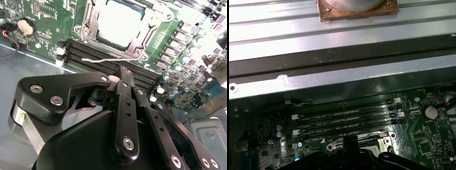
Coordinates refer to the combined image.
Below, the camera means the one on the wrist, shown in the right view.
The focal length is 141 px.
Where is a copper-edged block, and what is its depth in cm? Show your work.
Pixel: (357, 14)
Edge pixels: (318, 11), (397, 11)
Apparent span = 397 - 318 = 79 px
Real span: about 15.7 cm
Depth = focal length * real span / apparent span = 141 * 15.7 / 79 = 28.0 cm
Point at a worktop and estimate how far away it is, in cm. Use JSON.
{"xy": [335, 38], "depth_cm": 26.3}
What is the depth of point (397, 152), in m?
0.20
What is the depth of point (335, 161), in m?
0.10
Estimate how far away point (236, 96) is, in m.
0.06
